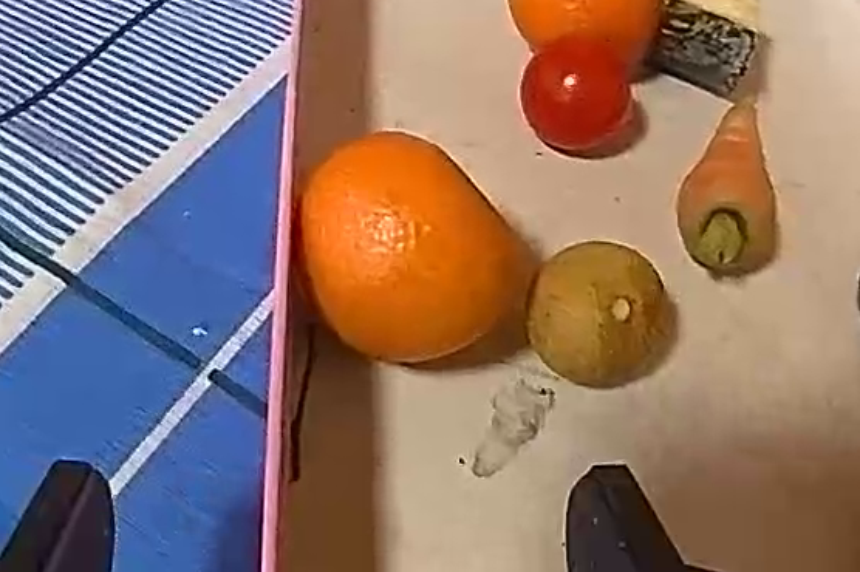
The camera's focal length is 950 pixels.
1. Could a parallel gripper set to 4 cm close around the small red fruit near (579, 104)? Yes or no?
yes
